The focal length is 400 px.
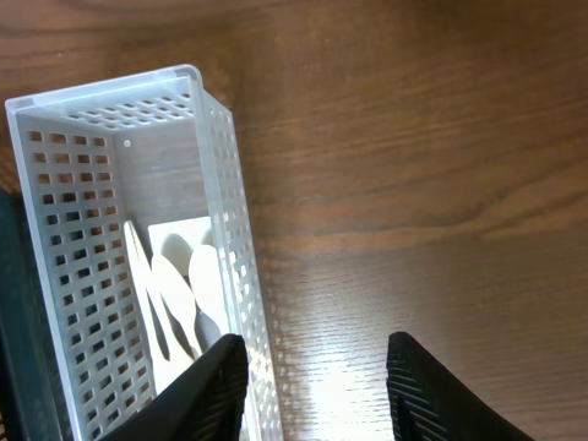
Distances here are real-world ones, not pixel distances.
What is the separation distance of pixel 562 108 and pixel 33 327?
45.4 cm

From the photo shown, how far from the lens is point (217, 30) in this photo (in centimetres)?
30.7

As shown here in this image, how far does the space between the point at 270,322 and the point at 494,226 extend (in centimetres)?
19.0

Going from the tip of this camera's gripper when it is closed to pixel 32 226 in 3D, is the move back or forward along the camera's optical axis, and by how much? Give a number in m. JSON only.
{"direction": "forward", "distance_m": 0.154}

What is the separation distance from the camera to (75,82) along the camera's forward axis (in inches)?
13.00

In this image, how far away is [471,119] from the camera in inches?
11.20

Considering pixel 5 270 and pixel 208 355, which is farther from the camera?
pixel 5 270

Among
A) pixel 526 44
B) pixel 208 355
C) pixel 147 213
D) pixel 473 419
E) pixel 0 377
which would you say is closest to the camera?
pixel 473 419

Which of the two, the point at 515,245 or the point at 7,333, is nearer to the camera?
the point at 515,245

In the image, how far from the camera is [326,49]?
0.969 ft

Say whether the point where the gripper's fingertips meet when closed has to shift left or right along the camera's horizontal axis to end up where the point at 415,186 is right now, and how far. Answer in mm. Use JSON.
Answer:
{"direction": "right", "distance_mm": 88}

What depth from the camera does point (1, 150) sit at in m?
0.348

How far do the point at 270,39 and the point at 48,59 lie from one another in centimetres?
18.6

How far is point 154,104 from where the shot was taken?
269mm

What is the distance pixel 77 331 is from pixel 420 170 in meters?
0.265

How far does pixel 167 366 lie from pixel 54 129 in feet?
0.654

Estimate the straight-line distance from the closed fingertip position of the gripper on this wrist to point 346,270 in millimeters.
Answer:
220

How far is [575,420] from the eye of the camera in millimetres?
296

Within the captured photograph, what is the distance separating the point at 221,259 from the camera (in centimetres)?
22.9

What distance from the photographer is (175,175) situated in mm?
322

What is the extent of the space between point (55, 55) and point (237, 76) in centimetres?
15.4

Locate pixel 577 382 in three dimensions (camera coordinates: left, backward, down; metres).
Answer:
(-0.217, -0.293, 0.124)

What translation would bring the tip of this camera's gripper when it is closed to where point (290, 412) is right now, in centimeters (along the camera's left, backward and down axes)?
(0.6, -23.9, 12.7)

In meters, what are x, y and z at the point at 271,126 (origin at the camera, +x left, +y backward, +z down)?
(0.017, -0.309, -0.072)

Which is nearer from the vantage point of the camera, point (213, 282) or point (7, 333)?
point (213, 282)

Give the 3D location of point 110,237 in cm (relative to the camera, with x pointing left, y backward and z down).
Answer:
(14.2, -31.5, 1.3)

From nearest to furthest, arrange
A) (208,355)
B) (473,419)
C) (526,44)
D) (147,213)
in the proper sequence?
(473,419) → (208,355) → (526,44) → (147,213)
